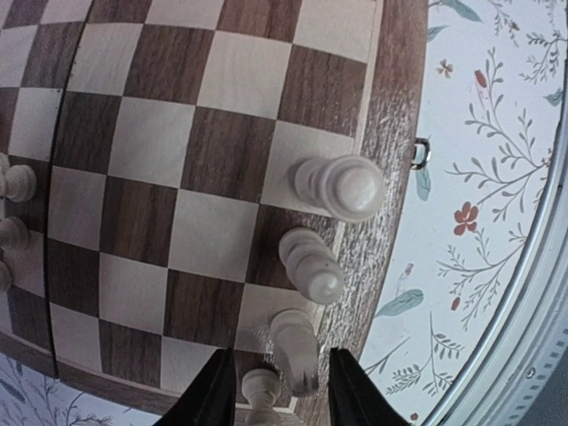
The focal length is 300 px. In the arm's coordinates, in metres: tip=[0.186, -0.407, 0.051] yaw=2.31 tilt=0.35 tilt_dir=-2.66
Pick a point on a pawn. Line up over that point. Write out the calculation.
Pawn: at (343, 185)
Going straight down, the gripper lands at: (282, 361)
Gap right in the picture ≈ 0.011 m
Gap up in the picture ≈ 0.059 m
Picture right, in the arm's axes = (cos(yaw), sin(yaw)) = (cos(2.31), sin(2.31)) = (-0.674, 0.739)
Picture up, in the arm's axes = (-sin(yaw), cos(yaw)) = (-0.739, -0.674)
Move = gap right × picture right + gap up × picture up = 0.011 × (-0.674, 0.739) + 0.059 × (-0.739, -0.674) = (-0.051, -0.032) m
New position = tip + move = (0.186, -0.407) + (-0.051, -0.032) = (0.135, -0.439) m
Length of the move = √((-0.051)² + (-0.032)²) = 0.060 m
Lined up before the move (within 0.02 m)? 0.060 ≥ 0.02, so no
